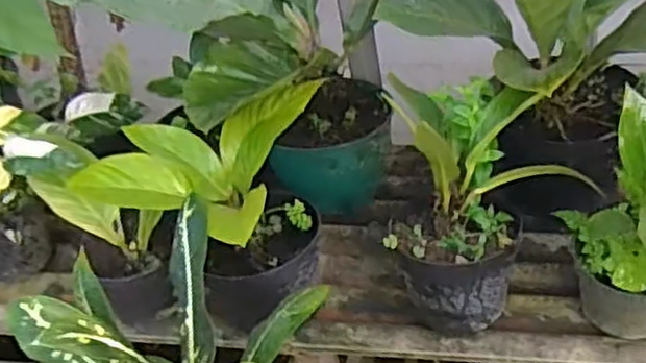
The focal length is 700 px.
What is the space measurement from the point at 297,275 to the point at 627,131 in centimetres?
47.3

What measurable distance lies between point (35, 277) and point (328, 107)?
558 mm

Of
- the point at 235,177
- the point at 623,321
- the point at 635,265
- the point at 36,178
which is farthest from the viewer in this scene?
the point at 36,178

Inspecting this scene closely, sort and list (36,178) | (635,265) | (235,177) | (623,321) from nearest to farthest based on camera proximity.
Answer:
(635,265)
(623,321)
(235,177)
(36,178)

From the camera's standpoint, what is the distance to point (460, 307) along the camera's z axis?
3.045ft

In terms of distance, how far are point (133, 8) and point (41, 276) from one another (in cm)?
50.6

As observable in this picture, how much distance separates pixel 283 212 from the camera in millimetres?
1053

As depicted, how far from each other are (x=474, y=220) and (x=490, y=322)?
0.521 ft

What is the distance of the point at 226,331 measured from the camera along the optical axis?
1.104 meters

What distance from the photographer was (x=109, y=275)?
117.5 centimetres

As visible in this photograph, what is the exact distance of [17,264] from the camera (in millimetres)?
1209

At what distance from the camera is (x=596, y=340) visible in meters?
0.928

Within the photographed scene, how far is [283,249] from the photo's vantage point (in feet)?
3.263

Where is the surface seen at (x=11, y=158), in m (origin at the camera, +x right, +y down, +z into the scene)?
(-0.430, -0.026, 1.116)

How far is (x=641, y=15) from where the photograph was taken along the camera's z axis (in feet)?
3.168

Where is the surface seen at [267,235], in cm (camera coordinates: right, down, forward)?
(-7.5, 7.9, 103.5)

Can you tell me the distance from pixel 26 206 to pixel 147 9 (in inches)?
15.98

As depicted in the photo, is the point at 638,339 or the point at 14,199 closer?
the point at 638,339

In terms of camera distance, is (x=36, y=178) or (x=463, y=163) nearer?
(x=463, y=163)

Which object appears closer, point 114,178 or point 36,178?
point 114,178

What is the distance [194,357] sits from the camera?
2.760 ft

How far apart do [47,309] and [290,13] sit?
0.641 meters

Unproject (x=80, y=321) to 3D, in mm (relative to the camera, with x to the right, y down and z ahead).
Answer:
(-221, 135, 703)
